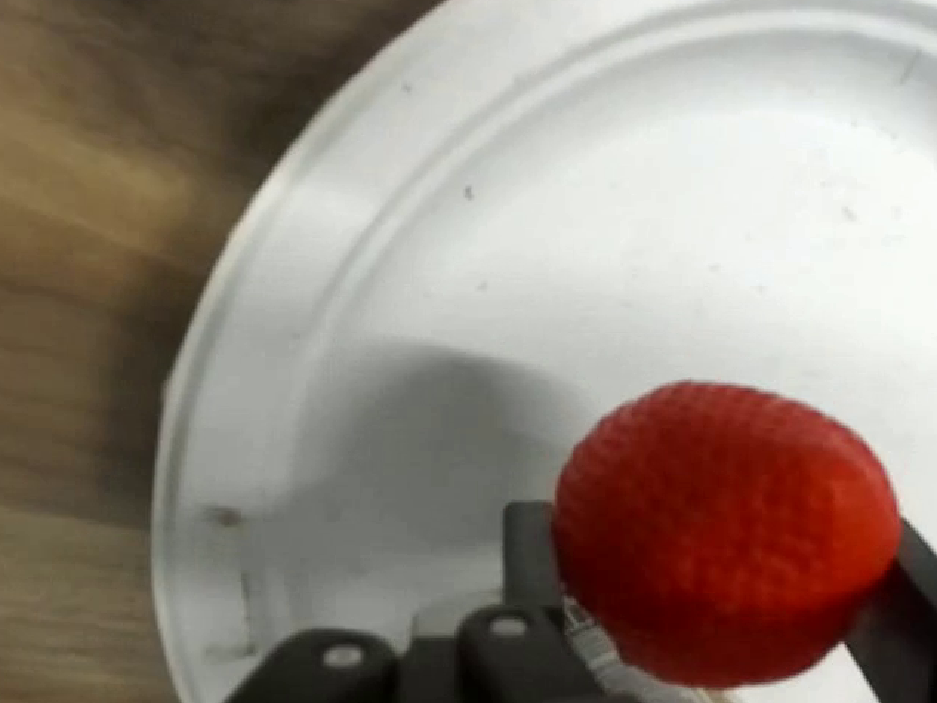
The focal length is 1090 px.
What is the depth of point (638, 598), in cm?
14.2
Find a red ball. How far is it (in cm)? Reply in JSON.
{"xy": [729, 524], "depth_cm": 13.7}
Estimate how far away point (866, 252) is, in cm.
21.3
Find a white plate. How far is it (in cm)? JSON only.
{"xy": [780, 147], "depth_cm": 19.8}
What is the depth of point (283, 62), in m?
0.170
